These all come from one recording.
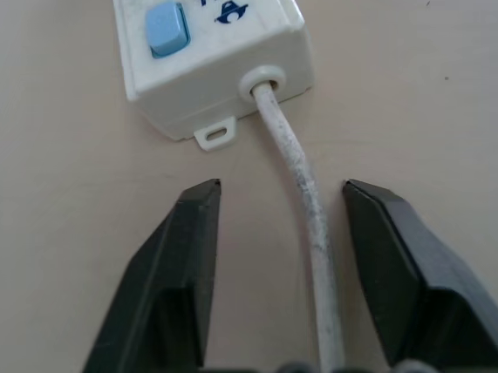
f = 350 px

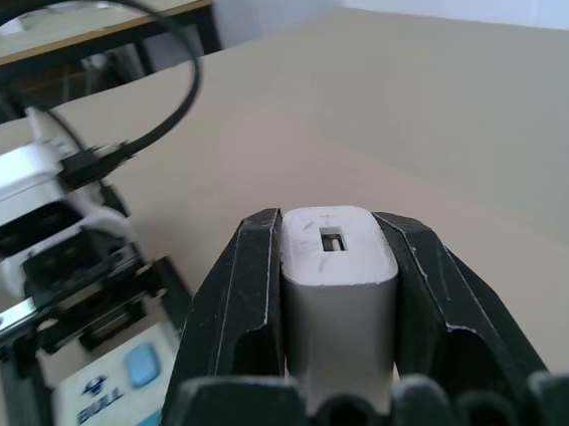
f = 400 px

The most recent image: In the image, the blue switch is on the left.
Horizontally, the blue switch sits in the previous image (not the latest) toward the left.
